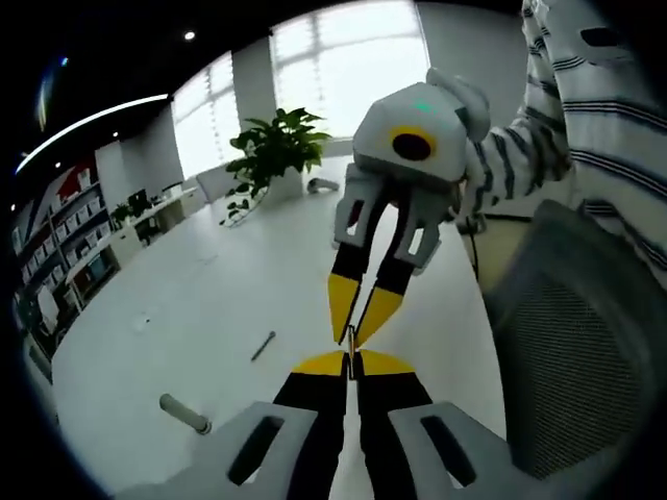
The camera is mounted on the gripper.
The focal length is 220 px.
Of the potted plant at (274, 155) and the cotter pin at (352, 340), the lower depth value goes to the cotter pin.
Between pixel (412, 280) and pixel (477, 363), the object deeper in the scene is pixel (412, 280).
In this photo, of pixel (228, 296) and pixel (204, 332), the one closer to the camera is pixel (204, 332).
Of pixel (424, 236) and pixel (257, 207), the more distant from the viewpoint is pixel (257, 207).
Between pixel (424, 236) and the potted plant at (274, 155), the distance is 74.1 centimeters.
